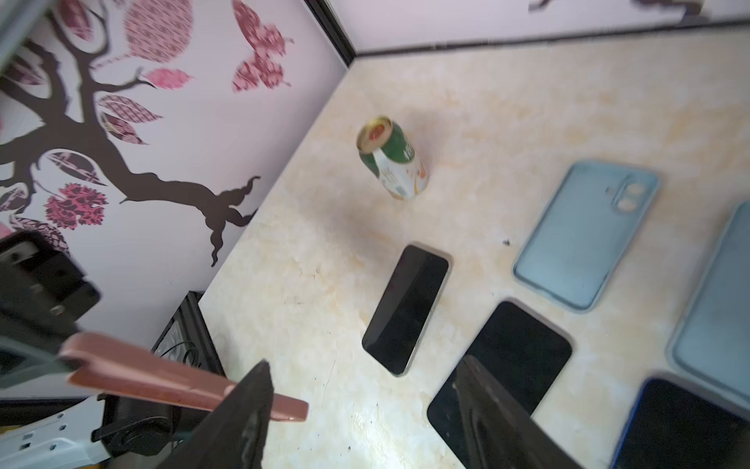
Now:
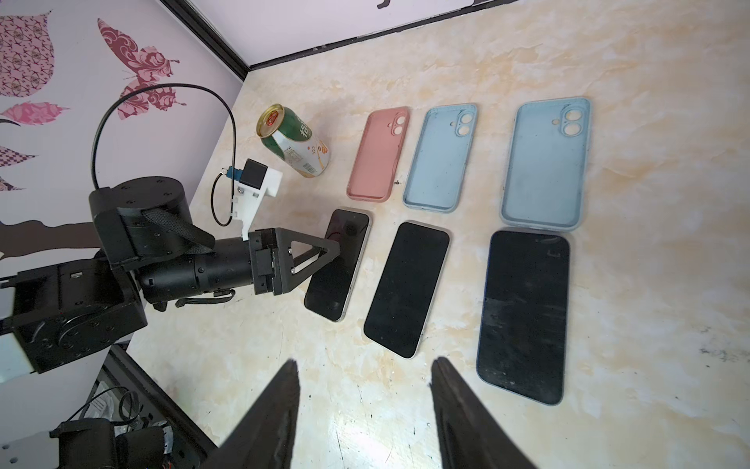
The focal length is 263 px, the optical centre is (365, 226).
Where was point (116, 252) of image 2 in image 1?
moved
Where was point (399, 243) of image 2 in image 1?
[496, 325]
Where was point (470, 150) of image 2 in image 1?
[632, 237]
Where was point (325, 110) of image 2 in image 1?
[431, 124]
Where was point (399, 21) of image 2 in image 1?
[553, 29]
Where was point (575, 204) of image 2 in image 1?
out of view
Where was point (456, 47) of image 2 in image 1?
[639, 81]
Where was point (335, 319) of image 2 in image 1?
[393, 374]
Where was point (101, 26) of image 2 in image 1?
[235, 2]
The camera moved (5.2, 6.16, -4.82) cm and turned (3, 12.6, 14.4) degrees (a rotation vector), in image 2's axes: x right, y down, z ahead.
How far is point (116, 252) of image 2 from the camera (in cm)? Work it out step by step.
Same point in image 1: it moved, so can't triangulate
Depth ≈ 23.3 cm
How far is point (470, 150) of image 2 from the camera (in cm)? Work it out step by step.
Same point in image 1: (632, 237)
Lens distortion: small
Corrected for the turn = (632, 237) rotated by (-3, -12.6, -14.4) degrees = (532, 199)
Disparity in x = 532 - 470 = 62 px
Pixels from centre = 532 - 365 = 167 px
Depth = (focal length × move right - pixels from centre × move ahead) / disparity = (263 × 5.2 - 167 × (-4.82)) / 62 = (1367.6 - (-804.94)) / 62 = 2172.54 / 62 = 35.0 cm
